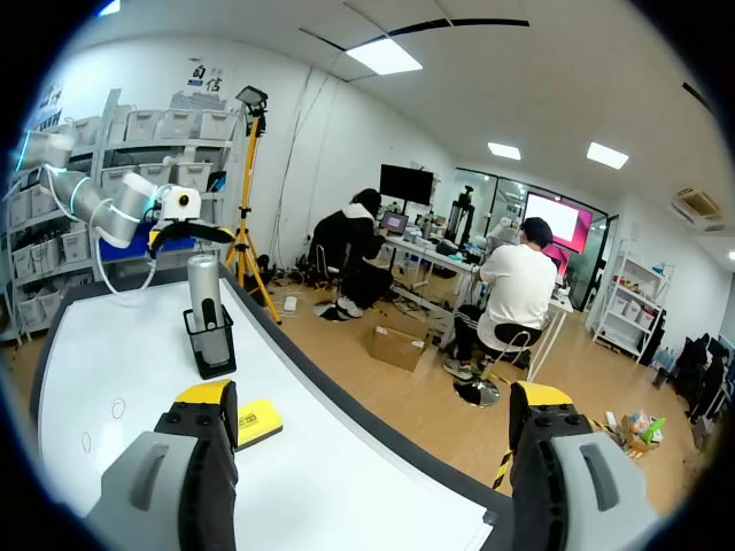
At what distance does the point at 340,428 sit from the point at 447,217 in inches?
232.25

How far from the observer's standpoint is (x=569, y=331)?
2.85m

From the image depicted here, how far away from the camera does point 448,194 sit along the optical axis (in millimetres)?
5397

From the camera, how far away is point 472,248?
1.97 m

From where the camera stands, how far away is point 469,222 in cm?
427.3

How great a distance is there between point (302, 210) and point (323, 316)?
1.44 m

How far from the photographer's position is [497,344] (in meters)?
1.22

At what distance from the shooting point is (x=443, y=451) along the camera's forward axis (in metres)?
1.01

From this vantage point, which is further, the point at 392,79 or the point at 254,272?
the point at 392,79

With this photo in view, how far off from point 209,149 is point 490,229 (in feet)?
18.45

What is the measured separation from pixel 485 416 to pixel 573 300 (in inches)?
195.67

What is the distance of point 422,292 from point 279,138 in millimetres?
2640

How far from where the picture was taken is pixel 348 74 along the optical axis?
2246 mm

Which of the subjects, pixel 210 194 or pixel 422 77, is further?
pixel 422 77

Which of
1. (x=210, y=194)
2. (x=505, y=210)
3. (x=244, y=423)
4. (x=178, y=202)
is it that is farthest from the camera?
(x=505, y=210)

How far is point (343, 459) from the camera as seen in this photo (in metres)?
0.25

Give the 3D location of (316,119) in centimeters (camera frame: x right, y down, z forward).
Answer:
(-69.7, -196.7, 243.3)

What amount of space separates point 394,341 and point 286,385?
4.198ft

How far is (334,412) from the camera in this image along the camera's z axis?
32.7 centimetres

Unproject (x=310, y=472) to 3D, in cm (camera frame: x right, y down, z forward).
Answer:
(-7.7, 23.6, 22.3)

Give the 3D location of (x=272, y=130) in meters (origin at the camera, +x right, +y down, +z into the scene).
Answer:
(-1.098, -1.643, 2.108)

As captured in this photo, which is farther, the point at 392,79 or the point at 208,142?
the point at 392,79

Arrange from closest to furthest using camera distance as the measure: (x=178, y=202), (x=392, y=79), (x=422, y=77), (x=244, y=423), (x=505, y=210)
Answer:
(x=244, y=423)
(x=178, y=202)
(x=422, y=77)
(x=392, y=79)
(x=505, y=210)
